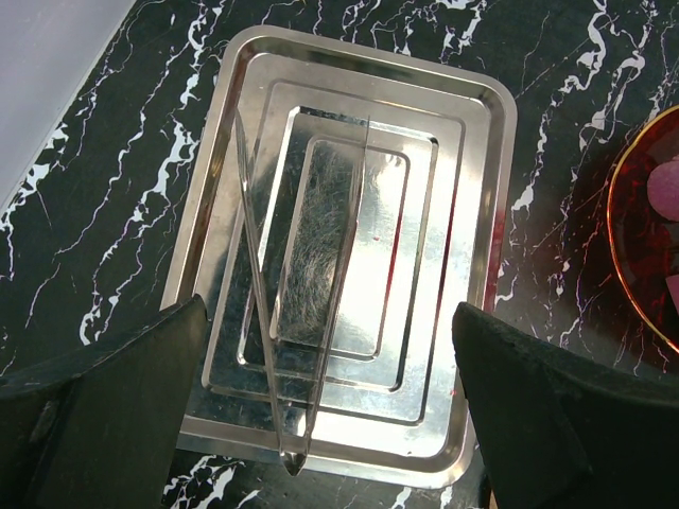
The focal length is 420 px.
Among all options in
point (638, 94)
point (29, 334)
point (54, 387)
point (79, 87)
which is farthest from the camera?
point (638, 94)

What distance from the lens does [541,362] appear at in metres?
0.088

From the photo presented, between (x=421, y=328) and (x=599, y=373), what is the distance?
10.20 inches

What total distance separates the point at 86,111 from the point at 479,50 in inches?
13.76

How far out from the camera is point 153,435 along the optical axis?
108mm

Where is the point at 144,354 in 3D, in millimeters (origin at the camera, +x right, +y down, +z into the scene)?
(-46, 24, 103)

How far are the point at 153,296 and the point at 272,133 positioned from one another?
0.542 ft

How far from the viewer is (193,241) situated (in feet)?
1.087

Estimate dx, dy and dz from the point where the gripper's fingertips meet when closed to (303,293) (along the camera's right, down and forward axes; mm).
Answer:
(-20, 10, 186)

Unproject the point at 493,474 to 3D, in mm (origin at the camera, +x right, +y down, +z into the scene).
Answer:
(43, 58, 110)

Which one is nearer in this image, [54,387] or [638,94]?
[54,387]

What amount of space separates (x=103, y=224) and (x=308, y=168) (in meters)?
0.171

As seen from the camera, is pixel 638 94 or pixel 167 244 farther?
pixel 638 94

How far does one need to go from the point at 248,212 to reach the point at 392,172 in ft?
0.415

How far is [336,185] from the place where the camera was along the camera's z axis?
1.149ft

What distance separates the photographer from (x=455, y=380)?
1.102 feet

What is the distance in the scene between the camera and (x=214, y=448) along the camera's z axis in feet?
1.021

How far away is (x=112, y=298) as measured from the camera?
12.69 inches

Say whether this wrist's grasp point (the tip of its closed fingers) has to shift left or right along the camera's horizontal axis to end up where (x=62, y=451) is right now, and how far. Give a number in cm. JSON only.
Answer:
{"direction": "left", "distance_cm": 4.5}

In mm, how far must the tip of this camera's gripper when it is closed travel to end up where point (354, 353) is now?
193

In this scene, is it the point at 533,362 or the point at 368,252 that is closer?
the point at 533,362

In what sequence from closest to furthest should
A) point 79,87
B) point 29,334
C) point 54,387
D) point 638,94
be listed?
point 54,387
point 29,334
point 79,87
point 638,94

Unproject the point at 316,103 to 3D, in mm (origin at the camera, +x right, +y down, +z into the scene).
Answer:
(-13, -134, 359)

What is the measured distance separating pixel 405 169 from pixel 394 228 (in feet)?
0.176

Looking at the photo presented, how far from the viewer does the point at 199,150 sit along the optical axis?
33.8cm

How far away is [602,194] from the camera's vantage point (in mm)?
371

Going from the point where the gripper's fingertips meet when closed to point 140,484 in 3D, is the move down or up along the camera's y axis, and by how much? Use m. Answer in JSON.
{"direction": "down", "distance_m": 0.037}
